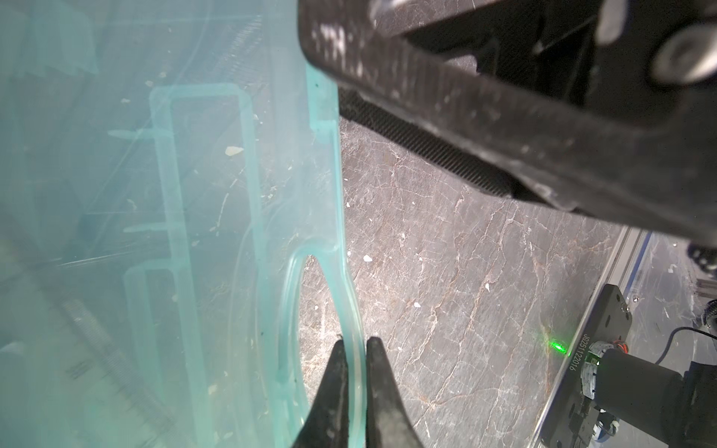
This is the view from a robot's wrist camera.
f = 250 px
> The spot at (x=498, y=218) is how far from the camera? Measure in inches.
approximately 9.2 in
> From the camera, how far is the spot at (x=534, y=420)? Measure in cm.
approximately 25.7 cm
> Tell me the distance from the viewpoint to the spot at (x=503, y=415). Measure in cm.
approximately 23.6 cm
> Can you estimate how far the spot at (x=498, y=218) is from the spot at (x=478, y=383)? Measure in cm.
approximately 14.0 cm
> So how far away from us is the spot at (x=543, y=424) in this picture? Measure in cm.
approximately 26.3 cm
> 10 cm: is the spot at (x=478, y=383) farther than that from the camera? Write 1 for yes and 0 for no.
1
